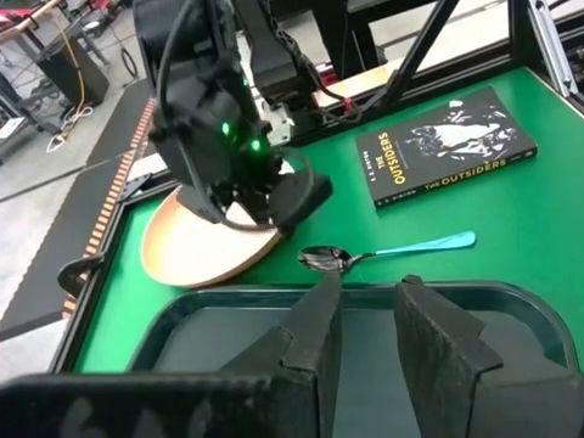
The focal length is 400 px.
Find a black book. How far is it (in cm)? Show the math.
Location: (450, 145)
Edges: (362, 170), (514, 119)
Size in pixels = √((514 − 362)² + (170 − 119)²) = 160 px
Physical size ≈ 23.2 cm
Depth = focal length × physical size / size in pixels = 400 × 23.2 / 160 = 58.0 cm
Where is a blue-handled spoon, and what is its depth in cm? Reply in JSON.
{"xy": [413, 248], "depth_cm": 48.1}
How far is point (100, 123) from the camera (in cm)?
401.2
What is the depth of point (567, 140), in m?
0.531
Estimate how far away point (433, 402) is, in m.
0.073
